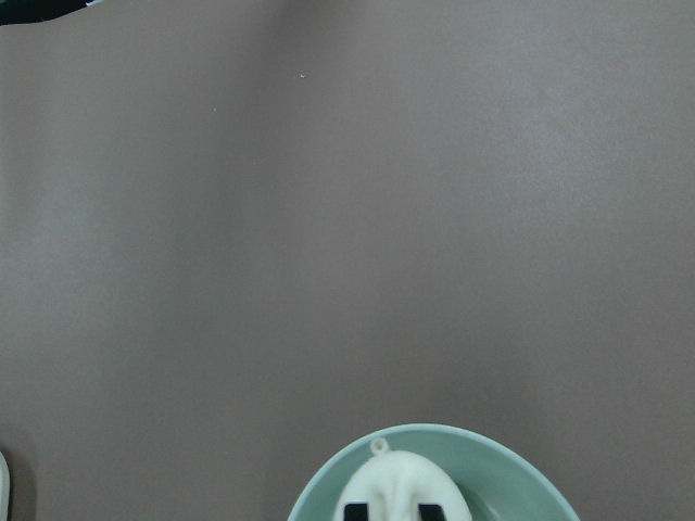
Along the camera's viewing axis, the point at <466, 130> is 33 cm out.
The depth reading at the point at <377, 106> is 35 cm.
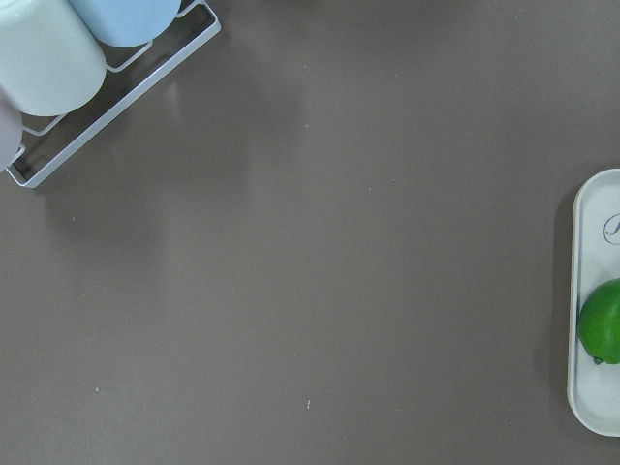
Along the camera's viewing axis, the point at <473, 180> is 39 cm out.
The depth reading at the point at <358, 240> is 39 cm.
